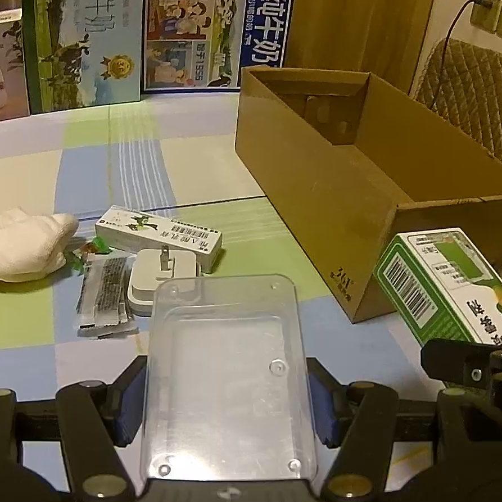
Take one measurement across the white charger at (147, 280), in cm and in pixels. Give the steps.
Actual size ≈ 6.9 cm
Opposite edges: (127, 297), (184, 250)
Size in the image = √((184 − 127)² + (297 − 250)²) = 74 px
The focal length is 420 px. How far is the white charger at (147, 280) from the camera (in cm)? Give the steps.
Depth = focal length × actual size / size in the image = 420 × 6.9 / 74 = 39.2 cm
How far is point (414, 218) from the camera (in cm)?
30.2
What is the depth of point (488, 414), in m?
0.077
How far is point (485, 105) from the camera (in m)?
0.763
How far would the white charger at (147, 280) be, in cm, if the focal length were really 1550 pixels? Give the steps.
Depth = focal length × actual size / size in the image = 1550 × 6.9 / 74 = 144.5 cm
